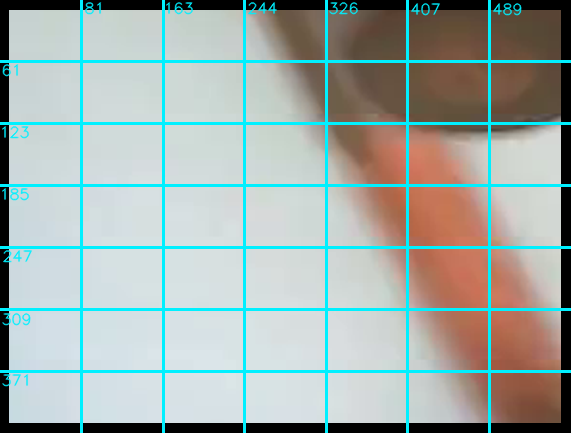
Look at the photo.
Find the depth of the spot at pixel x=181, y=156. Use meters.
Around 0.186 m.
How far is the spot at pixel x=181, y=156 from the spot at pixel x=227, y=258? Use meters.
roughly 0.027 m
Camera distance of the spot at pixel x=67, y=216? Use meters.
Estimated at 0.189 m.
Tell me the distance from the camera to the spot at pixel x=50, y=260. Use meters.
Approximately 0.193 m.
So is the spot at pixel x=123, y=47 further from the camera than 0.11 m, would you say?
Yes
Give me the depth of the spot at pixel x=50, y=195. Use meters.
0.187 m, roughly.
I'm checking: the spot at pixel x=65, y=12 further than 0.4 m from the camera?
No
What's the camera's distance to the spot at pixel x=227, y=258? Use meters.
0.197 m or so.
